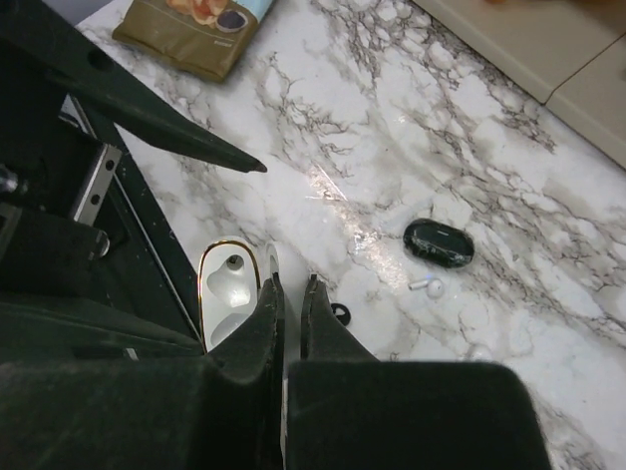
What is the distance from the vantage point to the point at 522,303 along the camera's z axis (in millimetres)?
359

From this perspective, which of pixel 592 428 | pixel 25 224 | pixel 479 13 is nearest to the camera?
pixel 25 224

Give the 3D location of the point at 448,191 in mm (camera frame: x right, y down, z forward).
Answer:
(139, -45, 402)

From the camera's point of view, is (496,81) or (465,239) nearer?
(465,239)

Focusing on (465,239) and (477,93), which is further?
(477,93)

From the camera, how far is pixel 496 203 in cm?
39.0

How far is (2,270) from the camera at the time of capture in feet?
0.552

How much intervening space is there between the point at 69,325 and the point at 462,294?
324mm

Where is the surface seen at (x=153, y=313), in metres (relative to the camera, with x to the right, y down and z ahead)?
(-0.173, 0.085, 0.422)

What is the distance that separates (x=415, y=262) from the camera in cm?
38.7

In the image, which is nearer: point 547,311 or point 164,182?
point 547,311

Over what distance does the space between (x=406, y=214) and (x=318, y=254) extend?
10.0cm

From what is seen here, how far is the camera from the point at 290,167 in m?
0.441

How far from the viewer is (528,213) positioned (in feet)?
1.252

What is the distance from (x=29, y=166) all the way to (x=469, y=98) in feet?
1.344

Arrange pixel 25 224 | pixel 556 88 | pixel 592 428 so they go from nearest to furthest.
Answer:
pixel 25 224
pixel 592 428
pixel 556 88

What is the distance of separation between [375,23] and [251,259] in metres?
0.434

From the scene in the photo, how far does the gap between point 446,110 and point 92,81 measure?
367 millimetres

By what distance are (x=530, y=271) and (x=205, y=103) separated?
41.1 cm

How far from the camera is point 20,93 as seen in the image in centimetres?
15.6

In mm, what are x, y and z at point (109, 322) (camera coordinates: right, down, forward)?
(-87, 37, 166)

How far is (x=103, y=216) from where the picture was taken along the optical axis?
18.35 inches

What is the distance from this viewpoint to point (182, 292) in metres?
0.424
